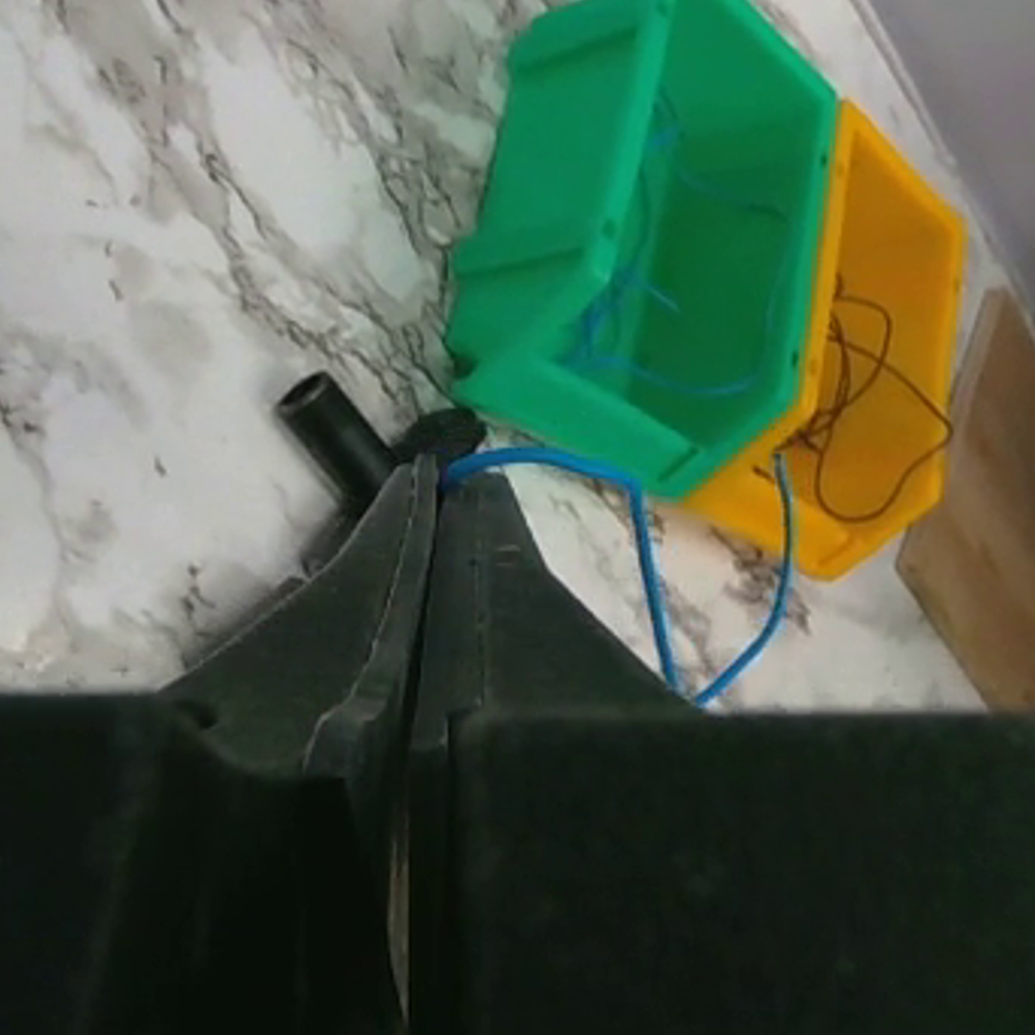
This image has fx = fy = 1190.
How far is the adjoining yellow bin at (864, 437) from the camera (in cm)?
55.1
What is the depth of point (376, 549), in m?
0.110
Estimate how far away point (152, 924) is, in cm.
3.8
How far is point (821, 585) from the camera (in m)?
0.597
